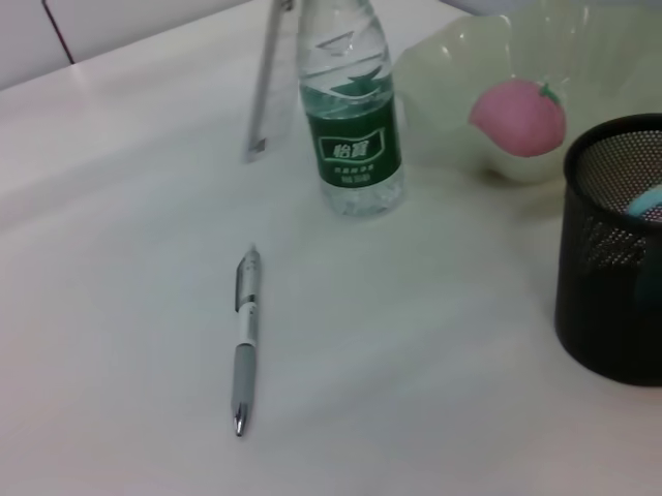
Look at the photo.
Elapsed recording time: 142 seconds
I want to know how far the pen holder at <611, 265> is from the bottle at <353, 133>.
=> I'd say 18.4 cm.
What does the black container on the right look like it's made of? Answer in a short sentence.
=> It looks like it's made of black metal mesh.
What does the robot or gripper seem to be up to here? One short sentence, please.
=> It may be about to pick up the pen lying on the table, though nothing is clearly being held yet.
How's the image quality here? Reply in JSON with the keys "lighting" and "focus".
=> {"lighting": "fairly even indoor light", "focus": "somewhat soft"}
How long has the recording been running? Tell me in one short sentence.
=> The recording has been running for 142 seconds.
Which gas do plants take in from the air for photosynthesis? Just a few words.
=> Carbon dioxide
Which is further off, the bottle at <353, 133> or the pen holder at <611, 265>?
=> The bottle is more distant.
